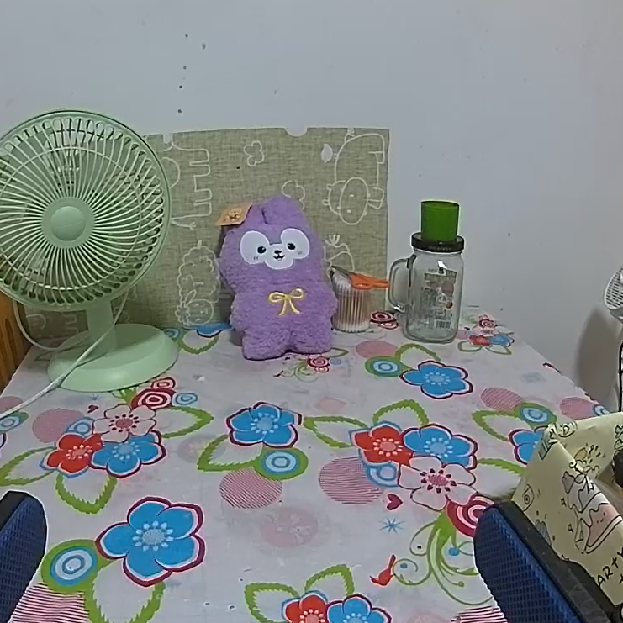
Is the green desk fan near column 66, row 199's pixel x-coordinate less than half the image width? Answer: yes
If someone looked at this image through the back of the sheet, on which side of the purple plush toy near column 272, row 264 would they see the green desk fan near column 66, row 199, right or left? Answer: right
